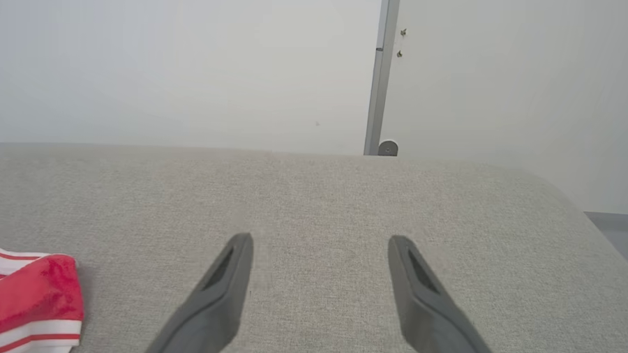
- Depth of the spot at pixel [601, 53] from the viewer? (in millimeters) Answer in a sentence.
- The spot at pixel [601, 53] has a depth from the camera of 648 millimeters.
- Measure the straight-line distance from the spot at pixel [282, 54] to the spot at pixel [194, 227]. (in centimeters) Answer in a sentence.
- The actual distance between the spot at pixel [282, 54] and the spot at pixel [194, 227] is close to 40.8 centimeters.
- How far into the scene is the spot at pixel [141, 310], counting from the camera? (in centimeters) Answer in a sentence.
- The spot at pixel [141, 310] sits 25.6 centimeters from the camera.
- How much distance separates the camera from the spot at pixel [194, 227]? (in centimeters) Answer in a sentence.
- The camera sees the spot at pixel [194, 227] at a depth of 33.0 centimeters.
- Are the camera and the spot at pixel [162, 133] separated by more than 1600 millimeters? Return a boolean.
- false
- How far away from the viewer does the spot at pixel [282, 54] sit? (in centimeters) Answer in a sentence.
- From the lens, the spot at pixel [282, 54] is about 63.0 centimeters away.
